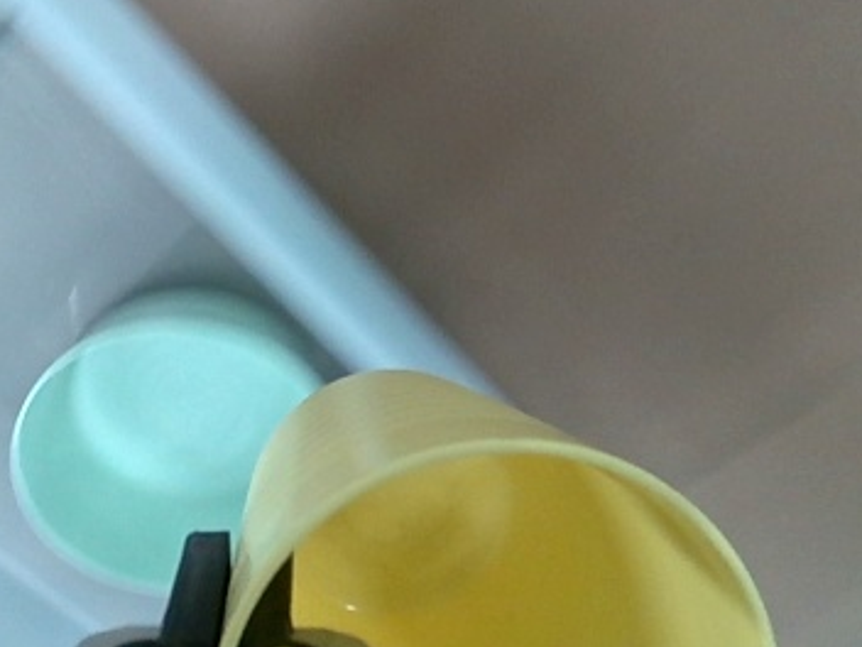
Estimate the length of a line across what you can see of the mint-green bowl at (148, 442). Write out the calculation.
True size ≈ 11.8 cm
Opposite edges: (74, 565), (228, 292)
Size in the image = √((228 - 74)² + (565 - 292)²) = 313 px
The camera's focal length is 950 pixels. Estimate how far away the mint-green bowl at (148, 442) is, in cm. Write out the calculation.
Distance from the camera = focal length · true size / size in the image = 950 · 11.8 / 313 = 35.8 cm
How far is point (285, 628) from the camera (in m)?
0.133
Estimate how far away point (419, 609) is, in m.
0.214
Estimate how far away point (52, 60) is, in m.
0.330
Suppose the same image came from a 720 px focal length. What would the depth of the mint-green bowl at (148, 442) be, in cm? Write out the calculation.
Distance from the camera = focal length · true size / size in the image = 720 · 11.8 / 313 = 27.1 cm
